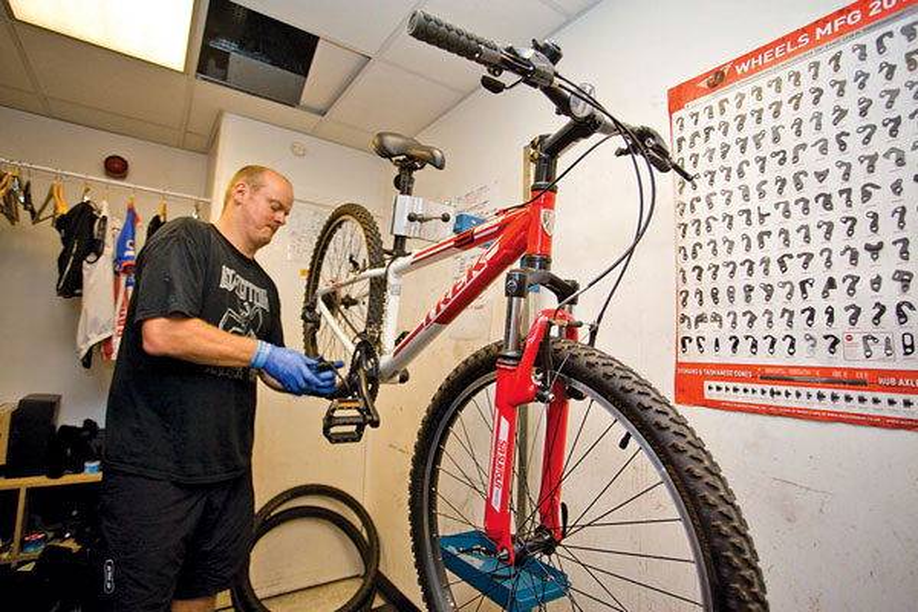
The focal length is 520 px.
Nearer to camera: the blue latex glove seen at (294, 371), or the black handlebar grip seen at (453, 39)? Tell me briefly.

The black handlebar grip is the nearer one.

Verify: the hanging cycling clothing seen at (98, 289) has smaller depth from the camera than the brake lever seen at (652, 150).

Nope.

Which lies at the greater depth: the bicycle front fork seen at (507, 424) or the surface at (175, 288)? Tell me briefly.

My answer is the surface at (175, 288).

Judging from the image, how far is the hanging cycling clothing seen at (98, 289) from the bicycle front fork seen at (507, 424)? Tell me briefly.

Approximately 1.860 meters.

